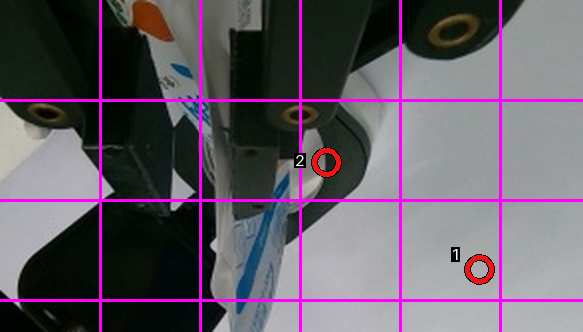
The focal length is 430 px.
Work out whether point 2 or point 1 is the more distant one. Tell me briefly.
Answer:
Looking at point 2 and point 1, the one further back is point 1.
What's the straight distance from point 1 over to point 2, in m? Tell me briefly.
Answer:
In the real scene, point 1 and point 2 are separated by 0.146 m, point to point.
